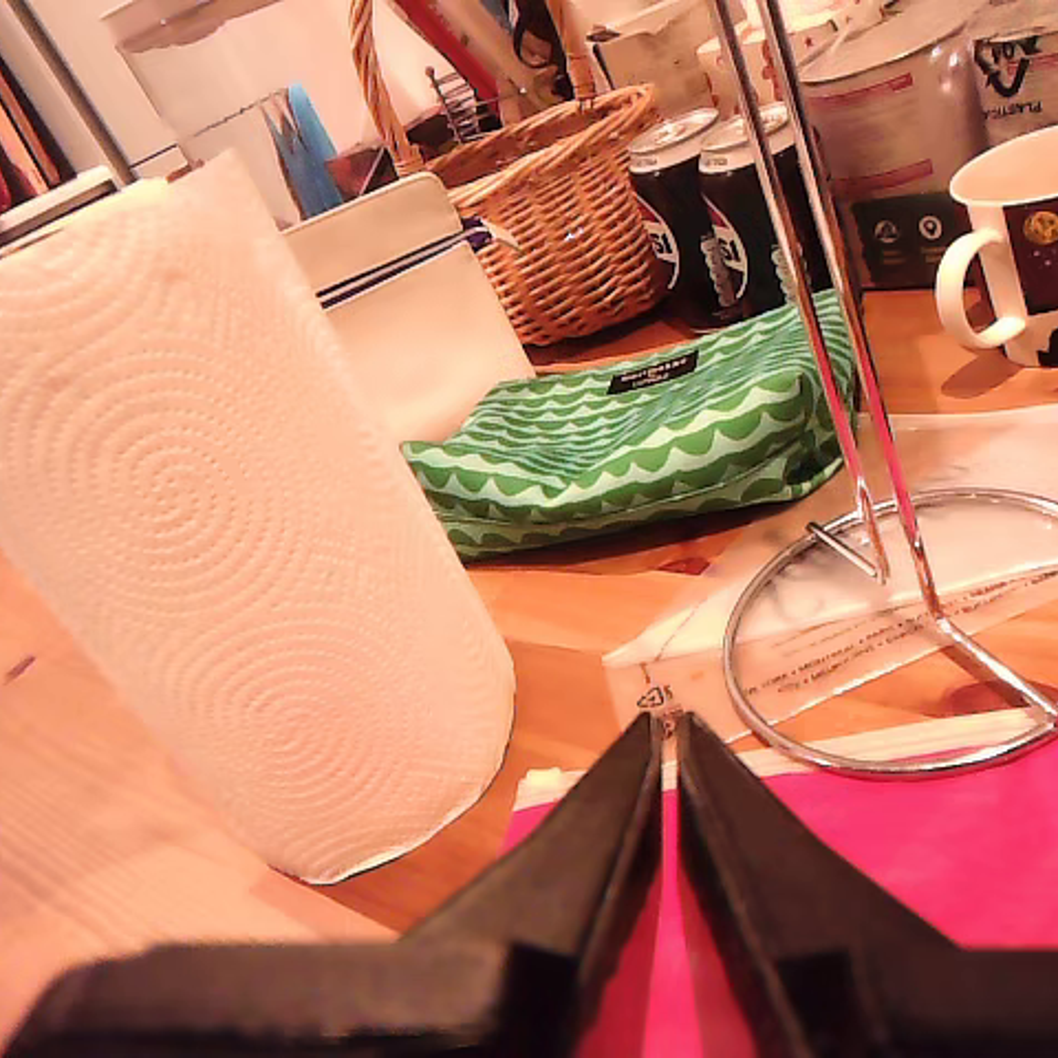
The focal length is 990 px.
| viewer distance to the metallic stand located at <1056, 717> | 0.281 metres |
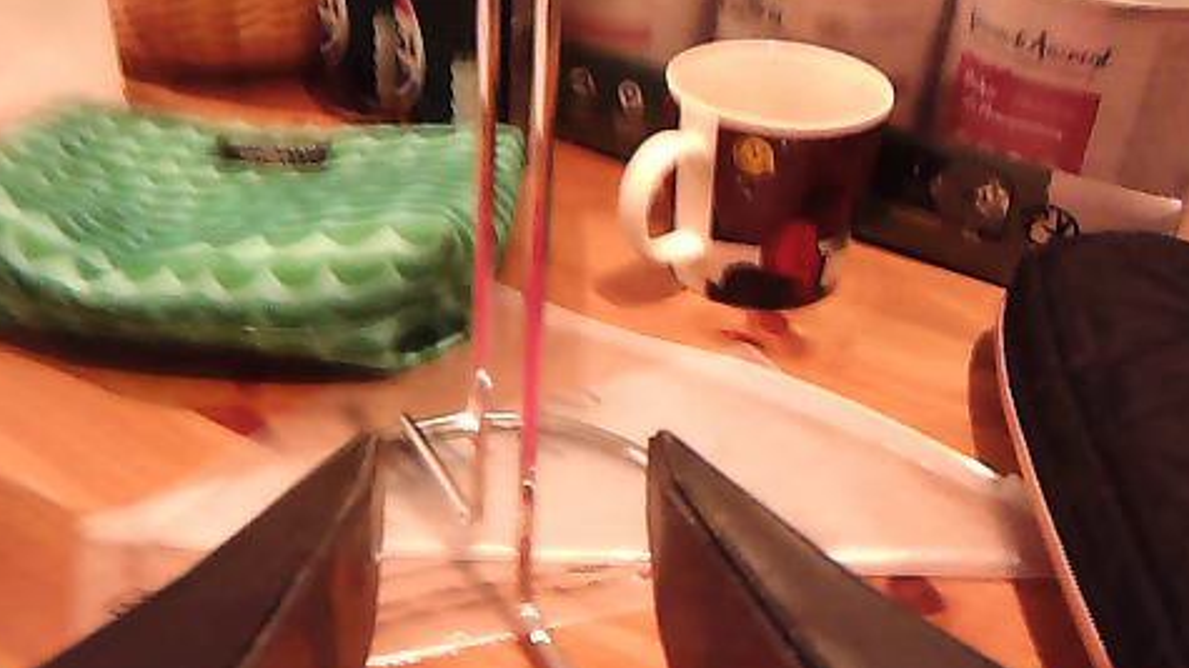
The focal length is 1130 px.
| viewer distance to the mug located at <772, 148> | 0.389 metres |
